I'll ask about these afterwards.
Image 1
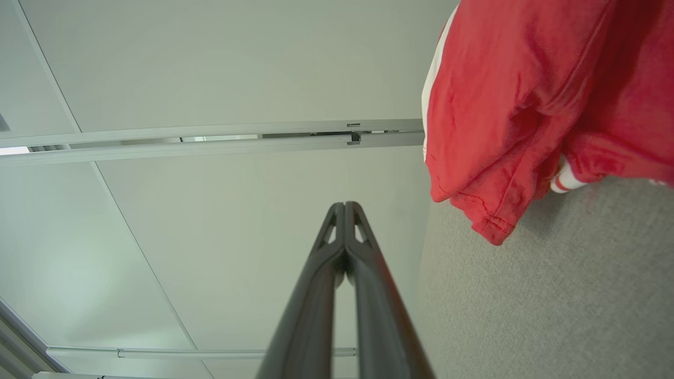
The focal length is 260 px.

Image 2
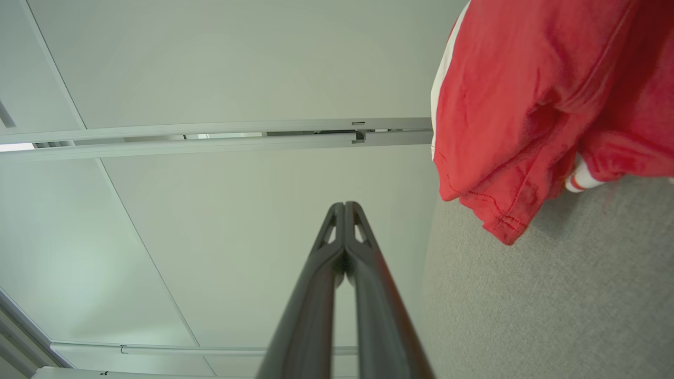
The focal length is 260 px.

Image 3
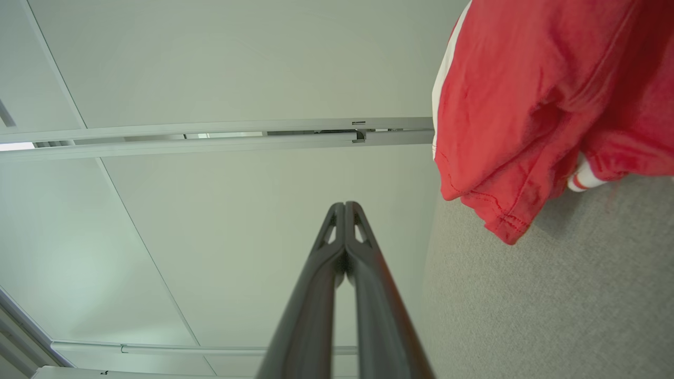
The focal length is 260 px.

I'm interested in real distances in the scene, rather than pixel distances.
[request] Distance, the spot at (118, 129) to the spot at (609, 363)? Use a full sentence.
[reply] The spot at (118, 129) and the spot at (609, 363) sit about 0.644 metres from each other.
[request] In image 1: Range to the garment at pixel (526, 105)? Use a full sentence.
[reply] The distance between the lens and the garment at pixel (526, 105) is 0.111 metres.
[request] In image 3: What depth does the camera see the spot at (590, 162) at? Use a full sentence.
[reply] The range from the camera to the spot at (590, 162) is 0.121 metres.
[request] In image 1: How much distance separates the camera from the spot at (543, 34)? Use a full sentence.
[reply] The distance from the camera to the spot at (543, 34) is 0.103 metres.
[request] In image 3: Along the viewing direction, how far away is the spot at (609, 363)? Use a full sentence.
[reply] The scene depth at the spot at (609, 363) is 0.118 metres.
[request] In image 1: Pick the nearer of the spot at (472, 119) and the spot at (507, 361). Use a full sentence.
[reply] When the spot at (472, 119) and the spot at (507, 361) are compared by distance to the camera, the closer is the spot at (472, 119).
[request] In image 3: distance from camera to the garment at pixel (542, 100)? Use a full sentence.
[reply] The garment at pixel (542, 100) lies at roughly 0.108 metres from the camera.
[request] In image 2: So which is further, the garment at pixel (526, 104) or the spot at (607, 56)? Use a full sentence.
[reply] Out of the garment at pixel (526, 104) and the spot at (607, 56), the one further from the camera is the garment at pixel (526, 104).
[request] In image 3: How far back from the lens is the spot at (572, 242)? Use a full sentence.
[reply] Seen from the camera, the spot at (572, 242) lies at a depth of 0.136 metres.
